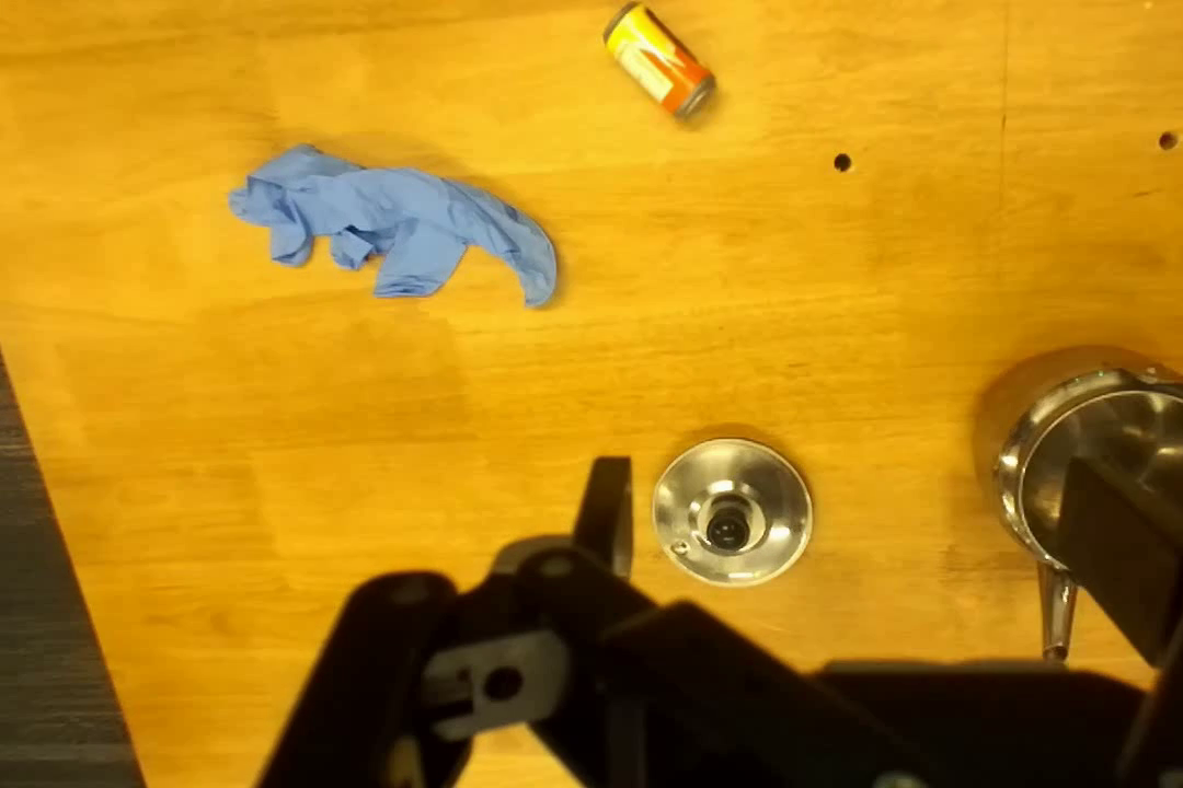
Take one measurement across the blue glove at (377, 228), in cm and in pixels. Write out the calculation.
Actual size: about 18.3 cm
Endpoints: (229, 195), (557, 269)
Size in the image = sqrt((557 - 229)^2 + (269 - 195)^2) = 336 px
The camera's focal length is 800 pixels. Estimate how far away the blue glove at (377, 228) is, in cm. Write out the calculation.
Distance from the camera = focal length * actual size / size in the image = 800 * 18.3 / 336 = 43.6 cm
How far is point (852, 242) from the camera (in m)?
0.428
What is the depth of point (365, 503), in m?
0.504
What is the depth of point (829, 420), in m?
0.459
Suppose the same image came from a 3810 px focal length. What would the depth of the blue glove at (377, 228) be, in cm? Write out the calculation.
Distance from the camera = focal length * actual size / size in the image = 3810 * 18.3 / 336 = 207.5 cm
